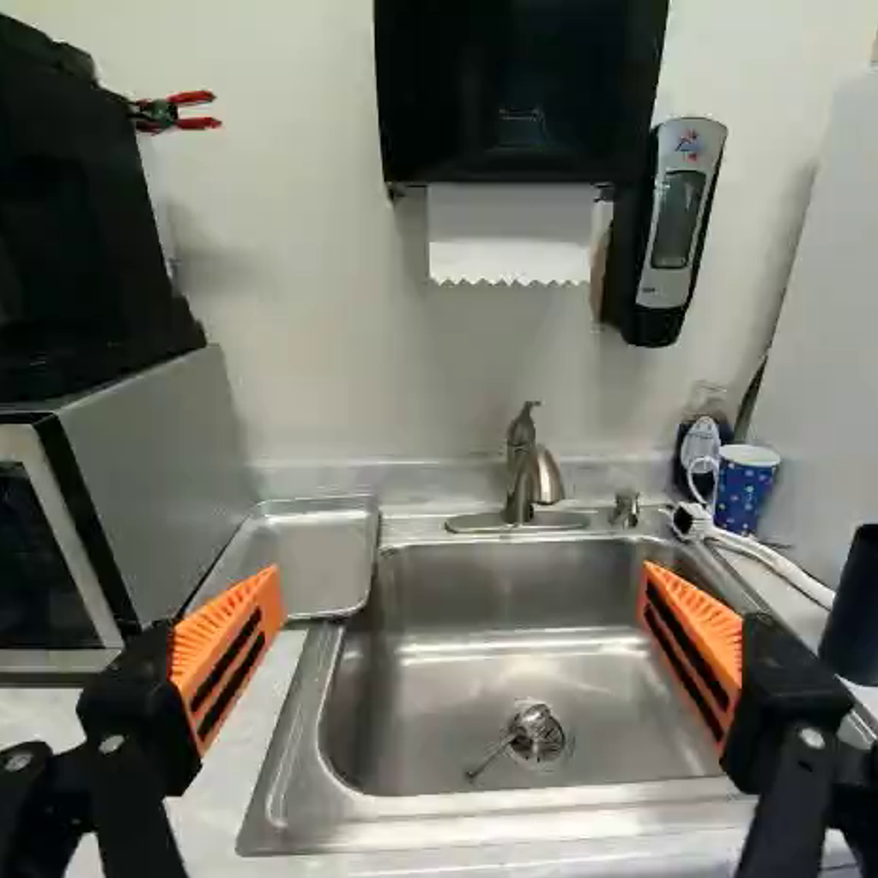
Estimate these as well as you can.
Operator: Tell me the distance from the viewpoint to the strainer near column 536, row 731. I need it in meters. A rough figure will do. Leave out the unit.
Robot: 0.69
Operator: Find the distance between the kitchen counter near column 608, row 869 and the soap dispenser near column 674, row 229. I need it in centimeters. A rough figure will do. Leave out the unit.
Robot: 75
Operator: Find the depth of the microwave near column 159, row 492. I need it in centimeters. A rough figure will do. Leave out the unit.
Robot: 54
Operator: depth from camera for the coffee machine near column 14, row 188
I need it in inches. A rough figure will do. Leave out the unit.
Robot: 17
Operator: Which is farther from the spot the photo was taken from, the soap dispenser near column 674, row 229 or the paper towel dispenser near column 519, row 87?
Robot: soap dispenser
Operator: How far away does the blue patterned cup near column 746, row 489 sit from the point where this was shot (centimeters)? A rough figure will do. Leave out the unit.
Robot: 73
